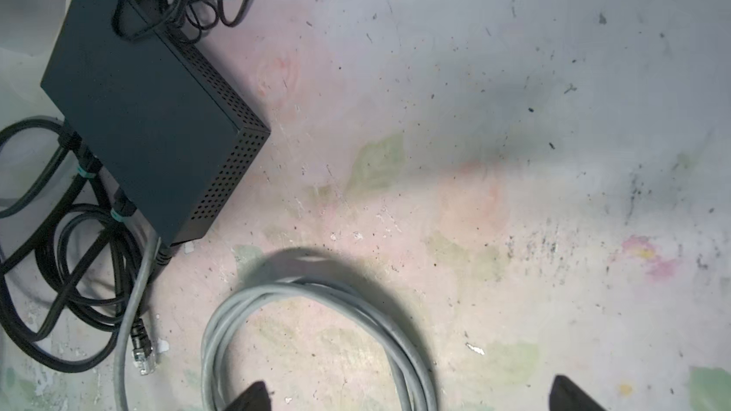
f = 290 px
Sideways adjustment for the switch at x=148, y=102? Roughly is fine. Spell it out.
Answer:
left: seventeen centimetres
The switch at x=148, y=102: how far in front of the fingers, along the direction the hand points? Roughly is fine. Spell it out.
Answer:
fifteen centimetres
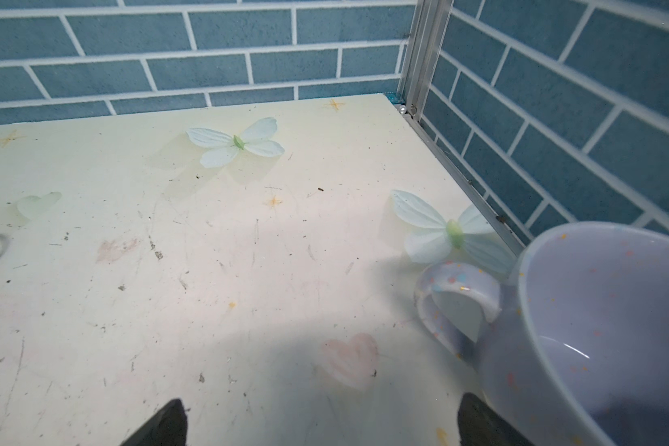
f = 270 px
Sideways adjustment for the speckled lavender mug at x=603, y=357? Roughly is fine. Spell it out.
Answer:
right: sixteen centimetres
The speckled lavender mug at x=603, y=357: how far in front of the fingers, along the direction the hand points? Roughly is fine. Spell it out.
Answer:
five centimetres
